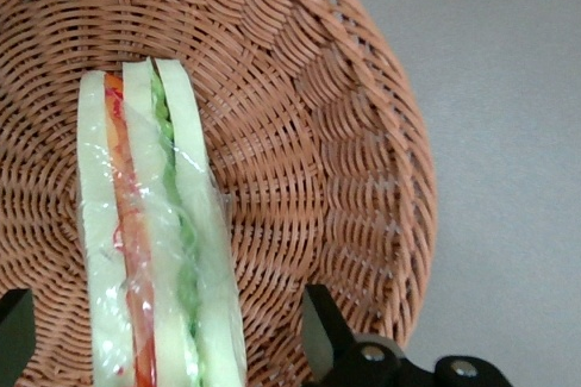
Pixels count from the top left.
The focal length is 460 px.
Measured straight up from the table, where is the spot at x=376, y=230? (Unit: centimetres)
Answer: 4.4 centimetres.
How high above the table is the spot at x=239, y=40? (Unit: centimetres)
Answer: 1.6 centimetres.
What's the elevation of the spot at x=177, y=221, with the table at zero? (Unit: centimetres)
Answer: 8.8 centimetres.
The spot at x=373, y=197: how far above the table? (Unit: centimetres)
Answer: 4.1 centimetres.
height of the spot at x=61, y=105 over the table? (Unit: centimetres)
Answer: 1.5 centimetres.
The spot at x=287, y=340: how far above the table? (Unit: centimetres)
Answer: 2.0 centimetres.
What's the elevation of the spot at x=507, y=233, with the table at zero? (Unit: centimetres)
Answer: 0.0 centimetres.
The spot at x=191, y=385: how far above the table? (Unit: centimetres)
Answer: 11.3 centimetres.
